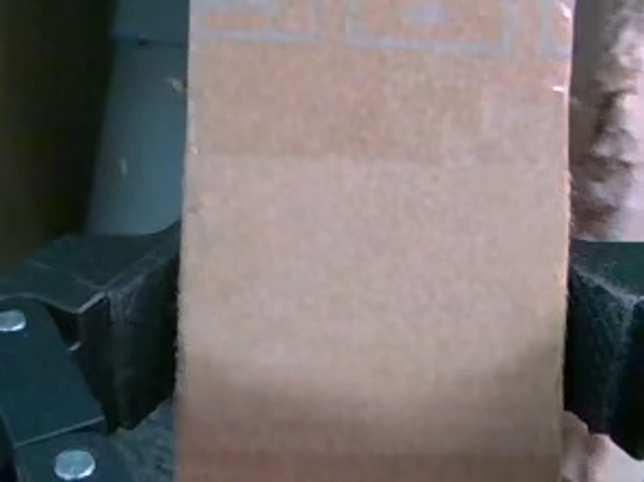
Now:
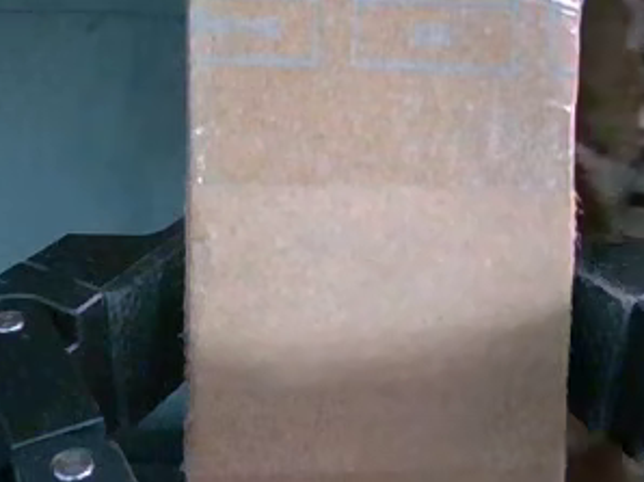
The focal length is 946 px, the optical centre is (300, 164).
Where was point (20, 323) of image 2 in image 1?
on the gripper
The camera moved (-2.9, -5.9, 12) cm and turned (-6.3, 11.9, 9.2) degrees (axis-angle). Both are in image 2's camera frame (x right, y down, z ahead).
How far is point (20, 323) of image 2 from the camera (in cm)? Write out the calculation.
Same point in image 1: it moves with the camera, so can't triangulate
Estimated depth ≈ 10.9 cm
